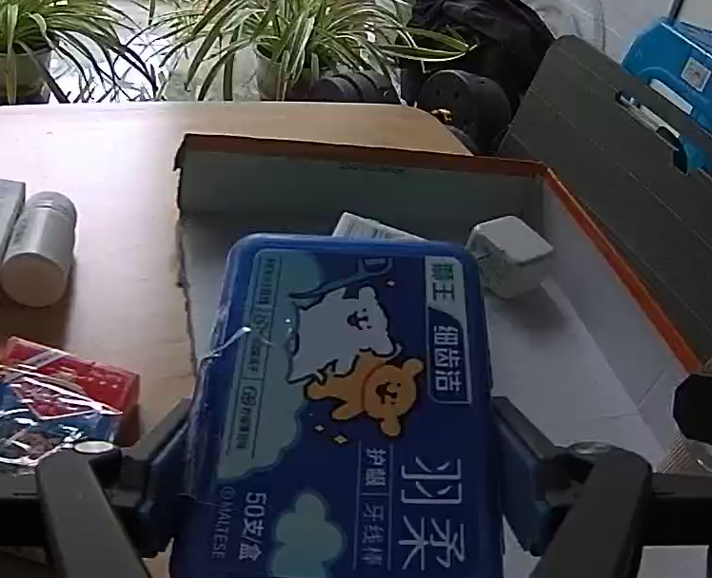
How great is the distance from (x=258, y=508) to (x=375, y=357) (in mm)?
37

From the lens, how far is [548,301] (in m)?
0.40

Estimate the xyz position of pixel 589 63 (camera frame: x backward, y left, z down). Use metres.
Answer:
(-0.885, -0.315, -0.301)

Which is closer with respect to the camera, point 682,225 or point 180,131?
point 180,131

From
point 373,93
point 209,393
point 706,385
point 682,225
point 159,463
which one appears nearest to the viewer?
point 159,463

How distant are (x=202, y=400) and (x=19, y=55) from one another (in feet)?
3.74

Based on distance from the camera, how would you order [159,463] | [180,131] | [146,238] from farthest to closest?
1. [180,131]
2. [146,238]
3. [159,463]

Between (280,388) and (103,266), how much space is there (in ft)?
0.79

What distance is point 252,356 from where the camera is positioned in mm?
137

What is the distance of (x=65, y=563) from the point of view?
7.2cm

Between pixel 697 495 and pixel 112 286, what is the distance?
11.62 inches

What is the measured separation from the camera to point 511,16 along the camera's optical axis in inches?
53.45

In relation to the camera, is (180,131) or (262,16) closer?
(180,131)

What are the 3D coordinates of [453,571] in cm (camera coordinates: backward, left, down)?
(-11.1, -1.6, 4.7)

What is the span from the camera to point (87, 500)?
3.45 inches

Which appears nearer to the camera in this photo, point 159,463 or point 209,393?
point 159,463

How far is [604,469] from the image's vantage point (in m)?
0.10

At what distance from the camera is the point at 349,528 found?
0.378 ft

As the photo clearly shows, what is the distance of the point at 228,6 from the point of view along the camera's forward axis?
44.27 inches

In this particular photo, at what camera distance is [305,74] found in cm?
121.0

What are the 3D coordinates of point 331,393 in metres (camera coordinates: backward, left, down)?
(-0.131, 0.004, 0.019)

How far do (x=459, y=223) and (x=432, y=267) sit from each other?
0.29m

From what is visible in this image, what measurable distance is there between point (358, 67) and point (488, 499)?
118.5cm
